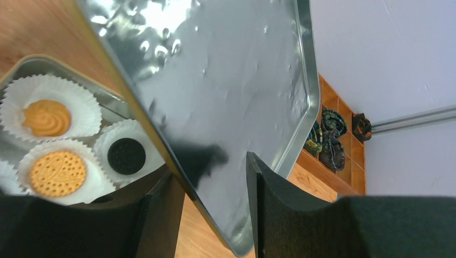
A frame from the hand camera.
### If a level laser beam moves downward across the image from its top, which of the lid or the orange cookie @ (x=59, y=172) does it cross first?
the lid

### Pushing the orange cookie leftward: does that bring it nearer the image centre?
no

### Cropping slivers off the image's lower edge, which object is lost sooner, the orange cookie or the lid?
the orange cookie

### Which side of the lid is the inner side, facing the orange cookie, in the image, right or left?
left

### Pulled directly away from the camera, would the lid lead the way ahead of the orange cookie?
no

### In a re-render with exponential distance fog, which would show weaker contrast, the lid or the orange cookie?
the orange cookie

